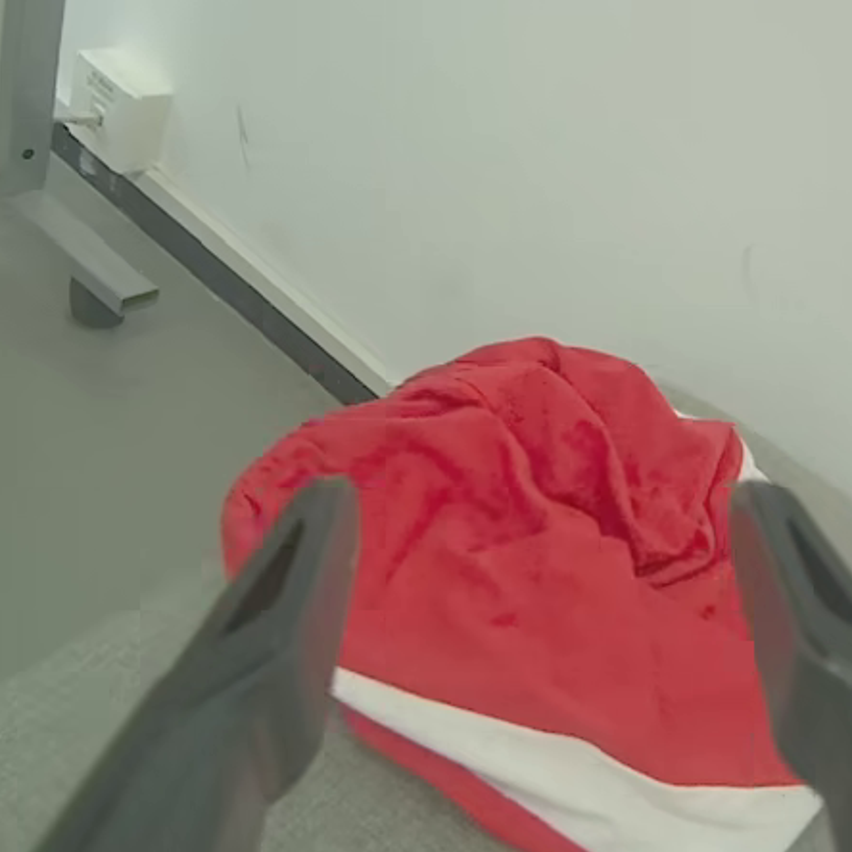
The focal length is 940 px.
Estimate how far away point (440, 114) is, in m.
0.747
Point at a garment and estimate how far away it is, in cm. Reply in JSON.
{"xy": [547, 659], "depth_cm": 29.3}
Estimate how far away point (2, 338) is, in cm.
82.9
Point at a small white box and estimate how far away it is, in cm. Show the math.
Location: (119, 93)
Edge pixels: (115, 170), (124, 52)
Apparent size = √((124 − 115)² + (170 − 52)²) = 118 px
Physical size ≈ 11.3 cm
Depth = focal length × physical size ÷ apparent size = 940 × 11.3 ÷ 118 = 90.0 cm
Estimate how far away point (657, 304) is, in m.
0.709
